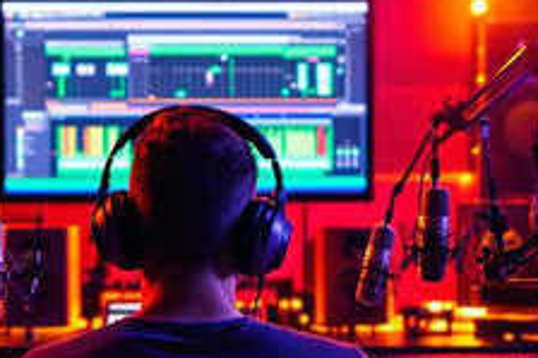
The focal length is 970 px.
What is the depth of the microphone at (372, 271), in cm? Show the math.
Edges: (387, 223), (367, 306)
Real size across the line of sight ≈ 16.0 cm
Size in the image = √((387 − 367)² + (306 − 223)²) = 85 px
Depth = focal length × real size ÷ size in the image = 970 × 16.0 ÷ 85 = 182.6 cm
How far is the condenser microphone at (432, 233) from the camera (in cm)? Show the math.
Edges: (435, 185), (433, 282)
Real size across the line of sight ≈ 17.8 cm
Size in the image = √((435 − 433)² + (282 − 185)²) = 97 px
Depth = focal length × real size ÷ size in the image = 970 × 17.8 ÷ 97 = 178.0 cm
